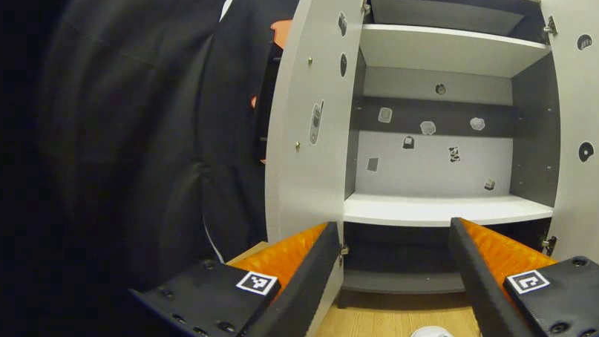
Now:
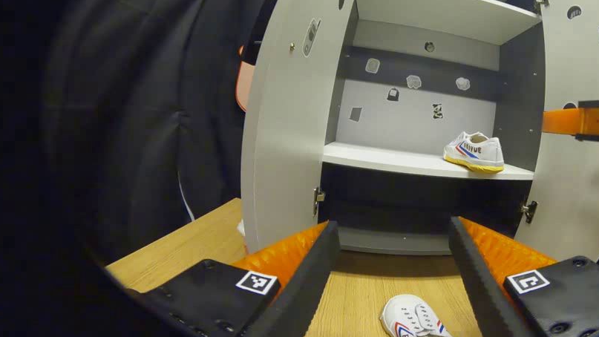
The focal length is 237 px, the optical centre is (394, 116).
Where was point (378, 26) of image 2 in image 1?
[387, 72]
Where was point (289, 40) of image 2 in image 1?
[293, 137]
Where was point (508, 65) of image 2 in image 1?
[521, 99]
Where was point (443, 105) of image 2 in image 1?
[459, 148]
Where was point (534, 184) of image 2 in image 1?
[553, 220]
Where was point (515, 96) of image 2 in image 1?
[531, 130]
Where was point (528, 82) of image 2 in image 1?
[543, 117]
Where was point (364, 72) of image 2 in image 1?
[378, 122]
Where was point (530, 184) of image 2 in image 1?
[549, 221]
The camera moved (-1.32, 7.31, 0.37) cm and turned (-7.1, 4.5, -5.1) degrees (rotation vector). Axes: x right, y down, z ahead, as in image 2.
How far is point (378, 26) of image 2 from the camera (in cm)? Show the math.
Match in image 1: (387, 72)
Lens distortion: too large to triangulate
Depth by eye ≈ 71.5 cm
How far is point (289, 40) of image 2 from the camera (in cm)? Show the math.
Match in image 1: (293, 137)
Lens distortion: too large to triangulate
Depth by eye ≈ 19.8 cm
